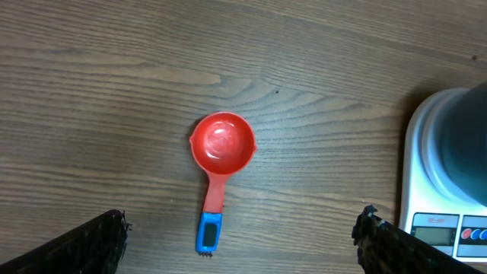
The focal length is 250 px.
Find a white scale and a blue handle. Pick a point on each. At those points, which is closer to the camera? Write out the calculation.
White scale: pixel (444, 217), depth ≈ 30.2 cm
Blue handle: pixel (210, 221), depth ≈ 25.6 cm
Depths: 25.6 < 30.2
Answer: blue handle
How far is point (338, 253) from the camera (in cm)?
29.9
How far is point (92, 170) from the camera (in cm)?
25.2
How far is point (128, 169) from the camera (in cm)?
25.9
